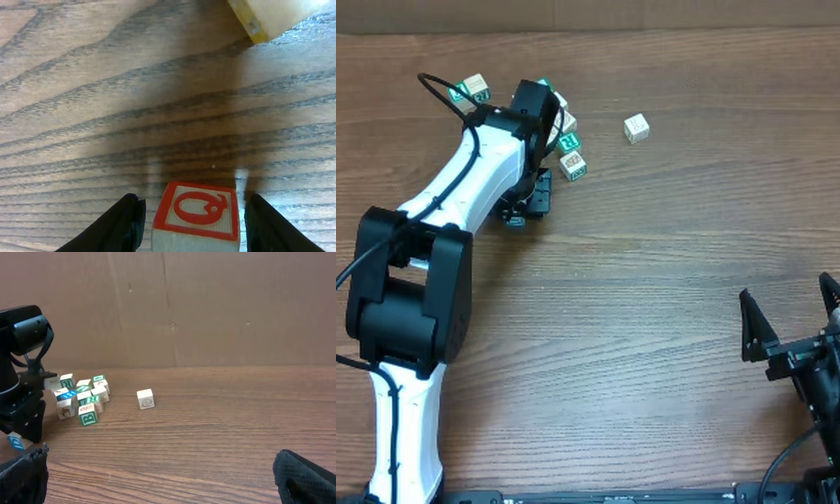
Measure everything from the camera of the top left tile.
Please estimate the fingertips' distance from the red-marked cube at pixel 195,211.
16 mm
